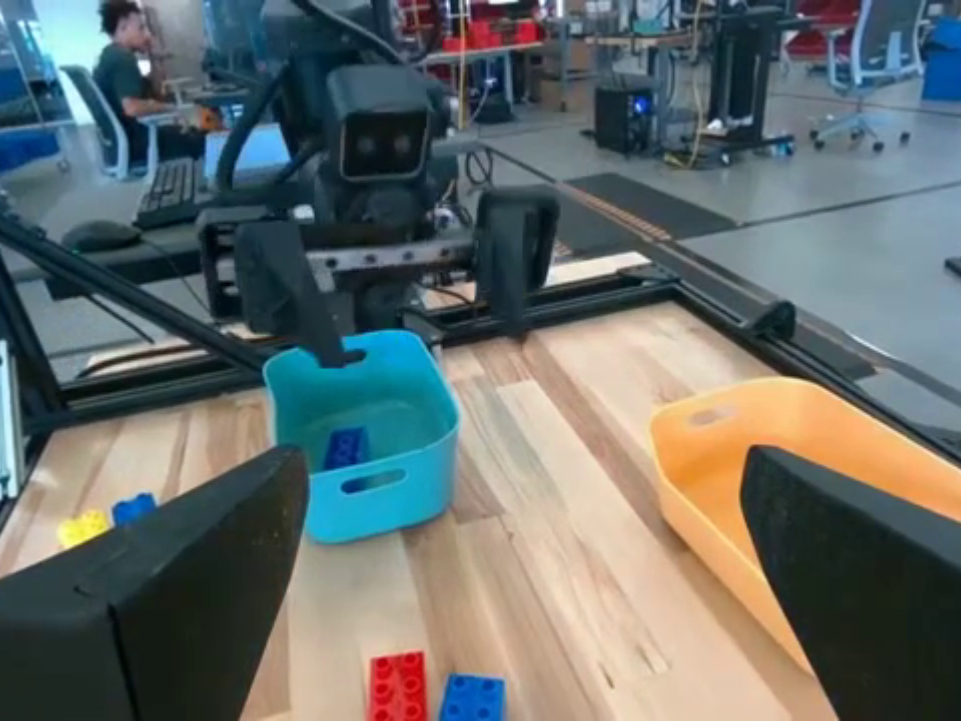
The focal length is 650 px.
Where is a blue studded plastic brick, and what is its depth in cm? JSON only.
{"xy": [473, 691], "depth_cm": 35.9}
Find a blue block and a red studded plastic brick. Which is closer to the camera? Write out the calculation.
Blue block: pixel (349, 439), depth ≈ 58.2 cm
Red studded plastic brick: pixel (399, 673), depth ≈ 37.6 cm
Depths: 37.6 < 58.2
Closer: red studded plastic brick
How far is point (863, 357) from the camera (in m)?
2.233
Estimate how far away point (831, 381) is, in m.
0.601
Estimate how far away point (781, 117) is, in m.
5.152
